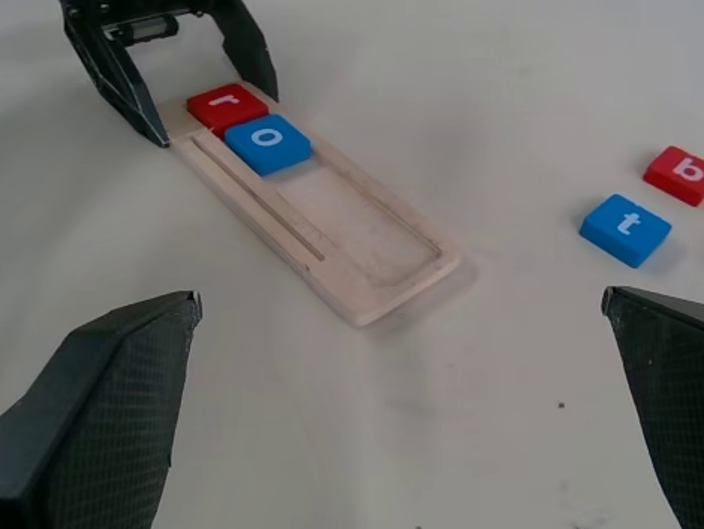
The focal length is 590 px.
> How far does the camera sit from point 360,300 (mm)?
237
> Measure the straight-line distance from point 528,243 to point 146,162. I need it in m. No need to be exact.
0.18
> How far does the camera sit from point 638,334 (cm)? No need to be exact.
9
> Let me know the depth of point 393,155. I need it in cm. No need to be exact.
30
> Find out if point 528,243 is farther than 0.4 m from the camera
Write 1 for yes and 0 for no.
0
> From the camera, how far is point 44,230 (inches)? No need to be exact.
10
